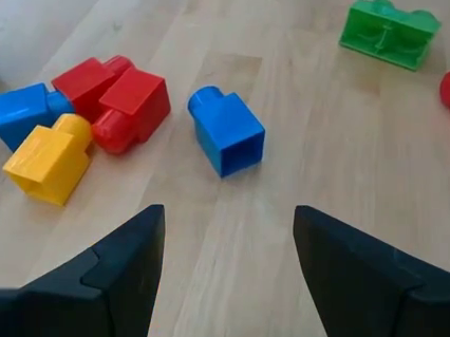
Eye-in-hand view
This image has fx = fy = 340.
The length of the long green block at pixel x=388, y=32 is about 62 millimetres.
